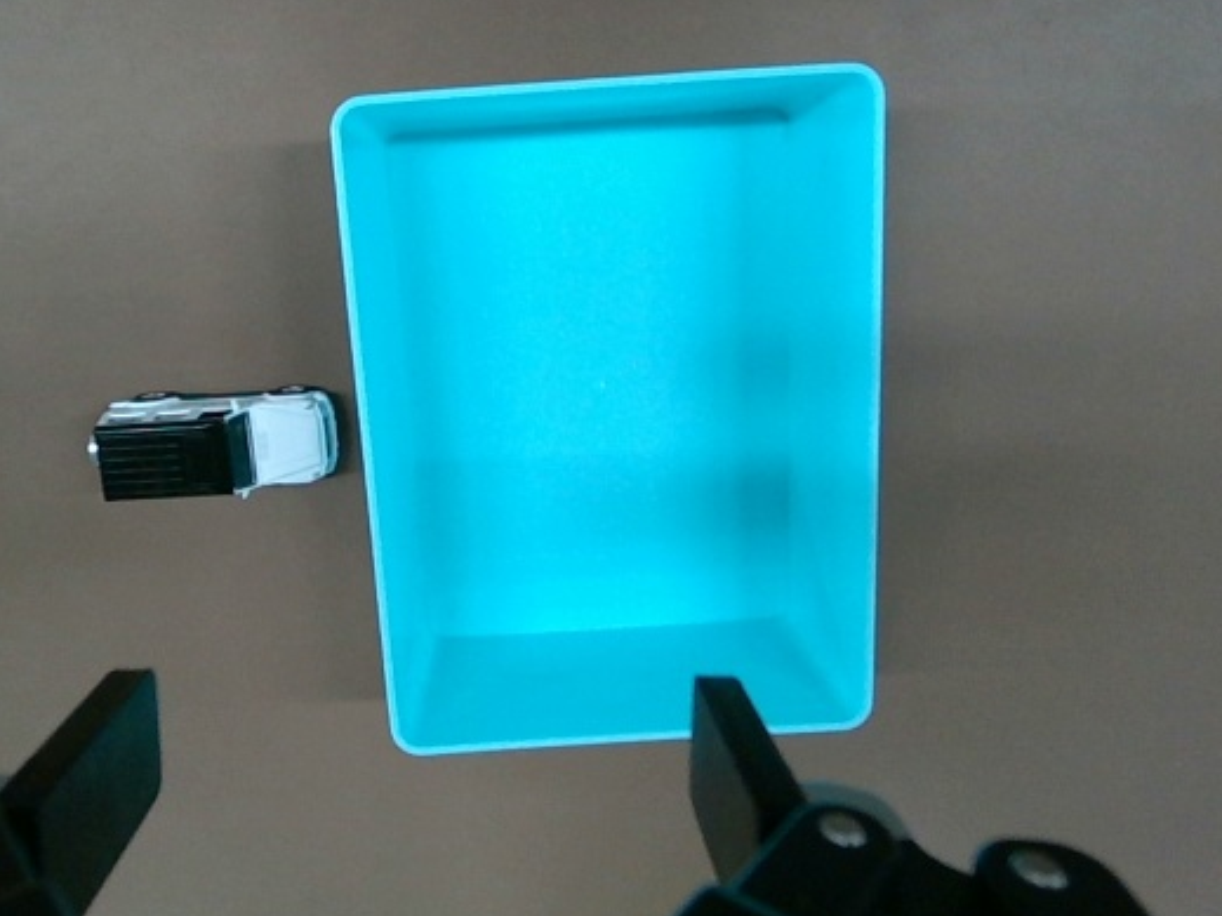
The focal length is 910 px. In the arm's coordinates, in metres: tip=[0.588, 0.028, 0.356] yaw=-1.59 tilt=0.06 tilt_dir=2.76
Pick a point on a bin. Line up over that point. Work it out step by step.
Bin: at (618, 408)
Going straight down, the gripper lands at: (477, 384)
Offset right in the image: about 0.071 m
Offset up in the image: about -0.014 m
Image right, in the arm's axes = (cos(yaw), sin(yaw)) = (cos(-1.59), sin(-1.59)) = (-0.019, -1.000)
Image up, in the arm's axes = (-sin(yaw), cos(yaw)) = (1.000, -0.019)
Move = offset right * image right + offset up * image up = 0.071 * (-0.019, -1.000) + (-0.014) * (1.000, -0.019) = (-0.015, -0.071) m
Target = tip + move = (0.588, 0.028) + (-0.015, -0.071) = (0.573, -0.043) m
Distance to move = sqrt((-0.015)^2 + (-0.071)^2) = 0.073 m
Lined up already (within 0.02 m)? 0.073 >= 0.02, so no
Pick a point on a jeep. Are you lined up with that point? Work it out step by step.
Jeep: at (220, 450)
Going straight down, the gripper lands at: (477, 384)
Offset right in the image: about -0.114 m
Offset up in the image: about -0.019 m
Image right, in the arm's axes = (cos(yaw), sin(yaw)) = (cos(-1.59), sin(-1.59)) = (-0.019, -1.000)
Image up, in the arm's axes = (-sin(yaw), cos(yaw)) = (1.000, -0.019)
Move = offset right * image right + offset up * image up = -0.114 * (-0.019, -1.000) + (-0.019) * (1.000, -0.019) = (-0.017, 0.114) m
Target = tip + move = (0.588, 0.028) + (-0.017, 0.114) = (0.571, 0.142) m
Distance to move = sqrt((-0.017)^2 + 0.114^2) = 0.115 m
Lined up (within 0.02 m)? 0.115 >= 0.02, so no
